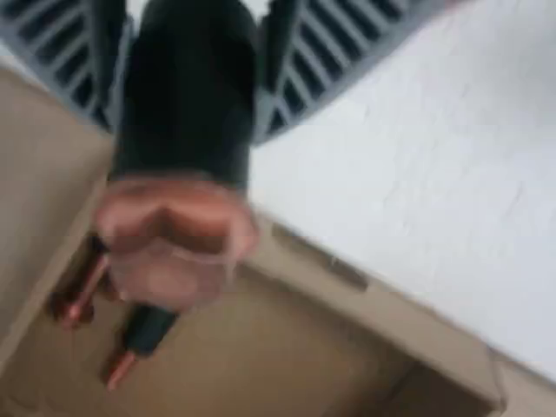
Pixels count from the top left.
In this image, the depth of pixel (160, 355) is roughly 27.6 centimetres.
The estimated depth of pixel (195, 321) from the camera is 28.2 centimetres.
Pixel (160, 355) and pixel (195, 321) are 3.3 centimetres apart.
